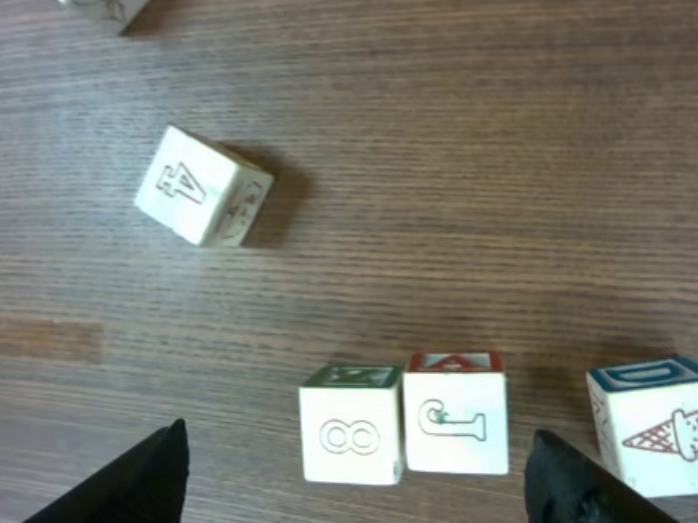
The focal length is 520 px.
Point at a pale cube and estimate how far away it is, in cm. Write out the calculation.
Position in the image: (352, 446)
Opposite edges: (303, 427), (399, 425)
Span in pixels = √((399 - 303)² + (427 - 425)²) = 96 px
True span ≈ 3.0 cm
Depth = focal length · true span / span in pixels = 520 · 3.0 / 96 = 16.2 cm
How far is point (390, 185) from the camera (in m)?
0.18
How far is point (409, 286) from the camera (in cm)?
18.3
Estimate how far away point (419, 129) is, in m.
0.18
